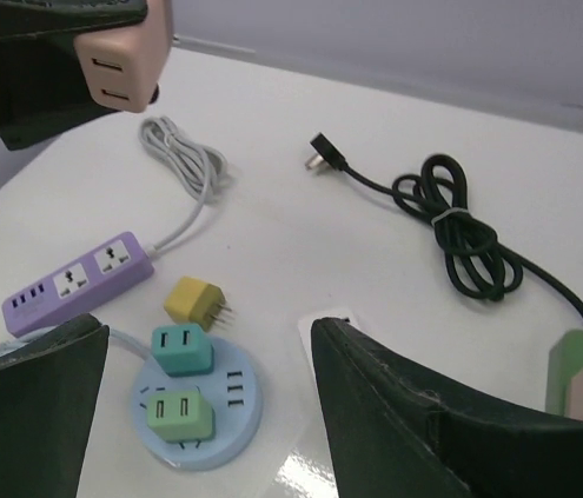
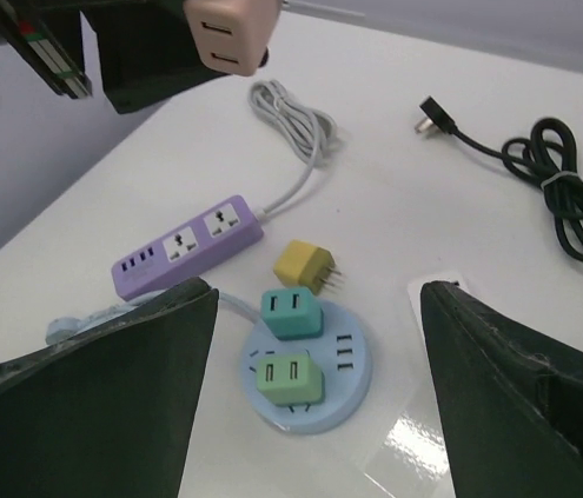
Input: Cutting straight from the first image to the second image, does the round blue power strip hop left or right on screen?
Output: Right.
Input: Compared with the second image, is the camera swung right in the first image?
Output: Yes.
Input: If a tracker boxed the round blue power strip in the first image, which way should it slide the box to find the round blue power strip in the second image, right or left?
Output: Right.
